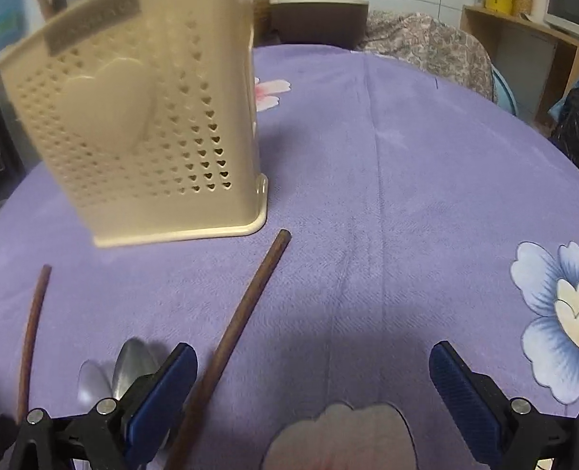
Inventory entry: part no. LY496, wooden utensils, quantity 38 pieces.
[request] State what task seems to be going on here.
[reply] Picking up utensils from a table
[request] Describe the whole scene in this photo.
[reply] A table is covered with a purple cloth printed with flowers, and a cream perforated basket stands on it. Brown sticks that look like chopsticks and some shiny metal spoons lie nearby. Two dark gripper fingers reach in from the bottom edge, and furniture is visible in the background.
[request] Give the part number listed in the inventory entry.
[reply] The part number listed is LY496.
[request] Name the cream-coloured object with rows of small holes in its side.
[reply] A perforated plastic basket
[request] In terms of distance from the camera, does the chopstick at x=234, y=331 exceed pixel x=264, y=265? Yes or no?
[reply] No
